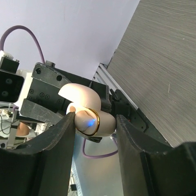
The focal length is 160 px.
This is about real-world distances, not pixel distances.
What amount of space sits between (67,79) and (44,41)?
1.613 ft

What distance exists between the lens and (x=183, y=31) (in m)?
0.390

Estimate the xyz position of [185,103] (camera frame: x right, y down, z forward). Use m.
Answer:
(0.195, 0.012, 0.355)

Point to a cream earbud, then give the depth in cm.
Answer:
(84, 121), 13.4 cm

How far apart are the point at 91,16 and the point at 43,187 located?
2.131 ft

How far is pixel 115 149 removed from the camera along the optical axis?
1.765ft

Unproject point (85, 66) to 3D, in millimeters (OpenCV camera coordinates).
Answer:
(-58, -142, 728)

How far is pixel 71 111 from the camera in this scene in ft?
0.503

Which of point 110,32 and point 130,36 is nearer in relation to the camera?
point 130,36

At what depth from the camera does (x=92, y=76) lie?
0.768 metres

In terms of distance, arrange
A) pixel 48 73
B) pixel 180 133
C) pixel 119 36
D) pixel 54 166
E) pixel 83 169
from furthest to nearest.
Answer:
pixel 83 169 → pixel 119 36 → pixel 180 133 → pixel 48 73 → pixel 54 166

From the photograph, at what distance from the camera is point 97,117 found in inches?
5.20

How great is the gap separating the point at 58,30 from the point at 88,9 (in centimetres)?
13.8

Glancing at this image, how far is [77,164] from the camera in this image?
2.500 feet

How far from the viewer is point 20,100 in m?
0.230

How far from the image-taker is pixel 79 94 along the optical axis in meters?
0.142

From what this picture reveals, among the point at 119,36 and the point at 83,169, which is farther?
the point at 83,169

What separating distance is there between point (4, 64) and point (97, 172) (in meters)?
0.531
